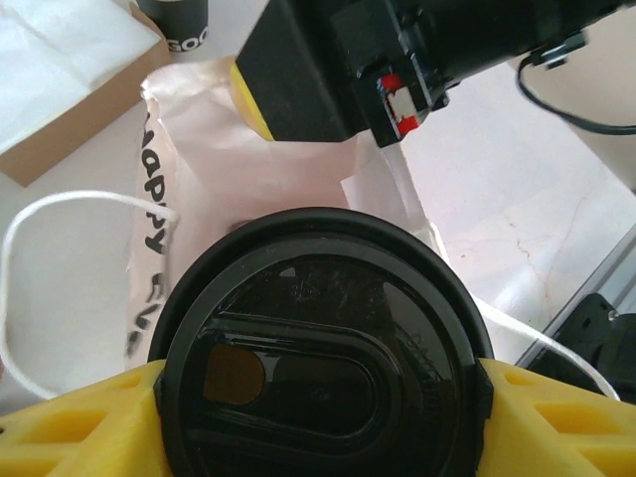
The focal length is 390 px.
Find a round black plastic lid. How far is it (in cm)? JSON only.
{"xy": [323, 338], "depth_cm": 8.8}
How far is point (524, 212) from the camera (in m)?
0.490
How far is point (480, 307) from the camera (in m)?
0.445
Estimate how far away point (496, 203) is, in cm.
48.6
